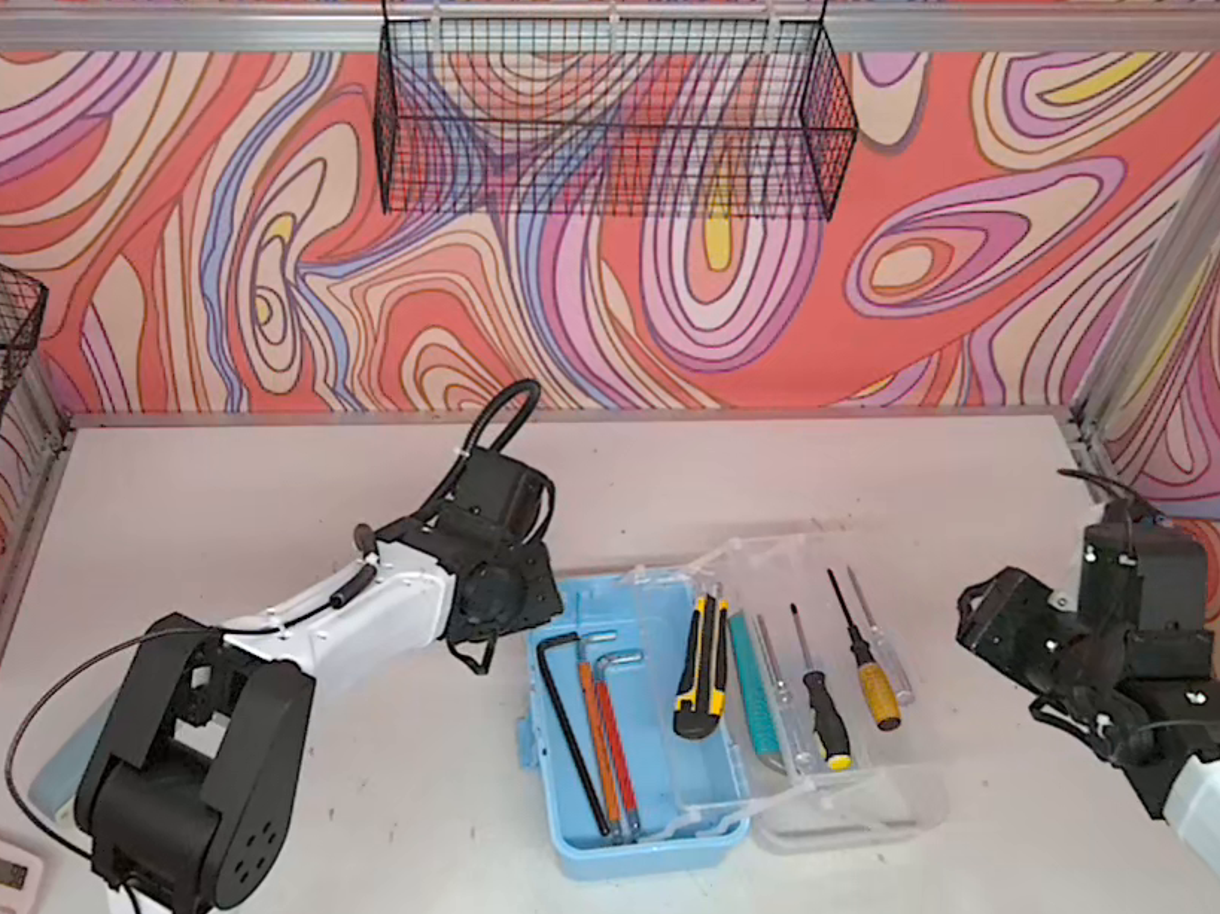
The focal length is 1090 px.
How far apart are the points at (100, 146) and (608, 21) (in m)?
0.488
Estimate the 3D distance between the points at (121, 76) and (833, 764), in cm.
84.3
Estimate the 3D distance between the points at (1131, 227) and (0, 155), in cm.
110.8
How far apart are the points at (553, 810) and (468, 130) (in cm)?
62.4
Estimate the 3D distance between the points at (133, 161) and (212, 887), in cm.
76.5
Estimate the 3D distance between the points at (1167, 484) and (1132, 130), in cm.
37.3
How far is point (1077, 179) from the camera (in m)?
1.065
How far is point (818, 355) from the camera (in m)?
1.227
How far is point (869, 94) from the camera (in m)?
1.007
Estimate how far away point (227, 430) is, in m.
1.261
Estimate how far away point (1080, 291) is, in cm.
116.2
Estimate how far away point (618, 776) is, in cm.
95.4
